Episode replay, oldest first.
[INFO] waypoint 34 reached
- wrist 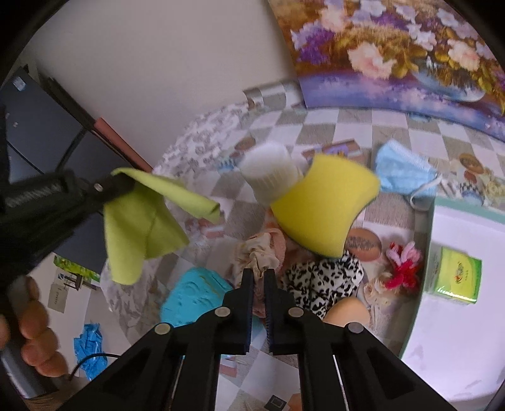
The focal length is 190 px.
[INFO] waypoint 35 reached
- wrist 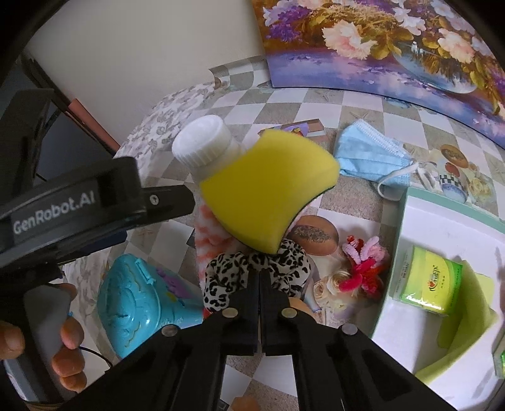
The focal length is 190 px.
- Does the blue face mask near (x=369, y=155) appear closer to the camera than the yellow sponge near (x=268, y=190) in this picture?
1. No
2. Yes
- 1. No
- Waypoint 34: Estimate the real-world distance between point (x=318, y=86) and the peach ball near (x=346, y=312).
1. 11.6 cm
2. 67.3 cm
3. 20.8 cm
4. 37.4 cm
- 4. 37.4 cm
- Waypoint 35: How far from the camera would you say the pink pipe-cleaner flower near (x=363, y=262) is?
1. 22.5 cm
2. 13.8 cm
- 2. 13.8 cm
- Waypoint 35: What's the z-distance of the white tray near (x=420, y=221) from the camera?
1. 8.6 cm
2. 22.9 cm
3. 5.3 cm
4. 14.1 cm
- 4. 14.1 cm
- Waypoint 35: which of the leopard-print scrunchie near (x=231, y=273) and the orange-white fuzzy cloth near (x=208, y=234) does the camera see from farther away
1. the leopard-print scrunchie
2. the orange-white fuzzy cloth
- 2. the orange-white fuzzy cloth
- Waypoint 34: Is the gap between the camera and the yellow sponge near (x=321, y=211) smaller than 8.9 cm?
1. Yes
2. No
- 2. No
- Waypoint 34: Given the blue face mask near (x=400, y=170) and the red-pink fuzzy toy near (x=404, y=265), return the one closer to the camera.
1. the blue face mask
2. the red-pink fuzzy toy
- 2. the red-pink fuzzy toy
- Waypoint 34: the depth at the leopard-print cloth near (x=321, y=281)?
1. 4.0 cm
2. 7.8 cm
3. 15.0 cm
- 3. 15.0 cm
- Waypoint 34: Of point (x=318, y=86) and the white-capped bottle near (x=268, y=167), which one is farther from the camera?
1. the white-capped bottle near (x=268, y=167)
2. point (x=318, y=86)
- 2. point (x=318, y=86)
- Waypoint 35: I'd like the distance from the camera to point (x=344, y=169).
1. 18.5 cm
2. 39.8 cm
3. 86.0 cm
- 1. 18.5 cm
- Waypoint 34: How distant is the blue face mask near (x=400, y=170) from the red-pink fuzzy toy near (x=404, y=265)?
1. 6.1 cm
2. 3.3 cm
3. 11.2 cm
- 3. 11.2 cm
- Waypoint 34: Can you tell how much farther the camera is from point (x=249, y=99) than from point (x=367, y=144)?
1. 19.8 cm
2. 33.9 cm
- 1. 19.8 cm
